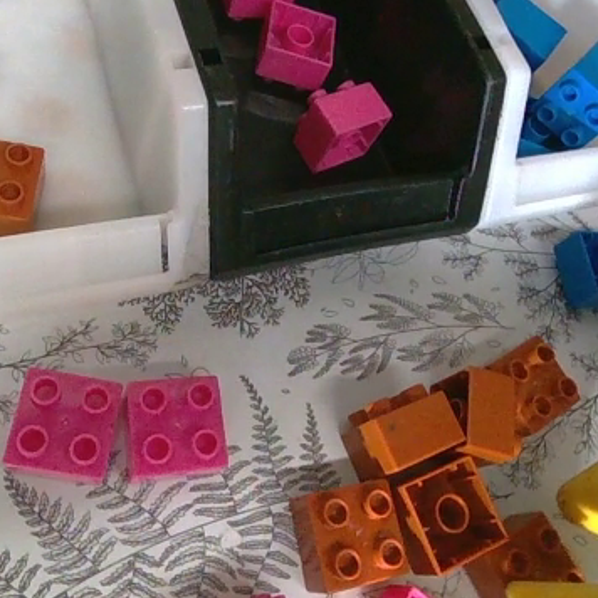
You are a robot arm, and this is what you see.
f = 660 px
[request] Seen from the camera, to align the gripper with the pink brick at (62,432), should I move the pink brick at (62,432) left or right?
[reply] right
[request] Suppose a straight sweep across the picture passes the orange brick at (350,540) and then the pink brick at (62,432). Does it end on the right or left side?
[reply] left
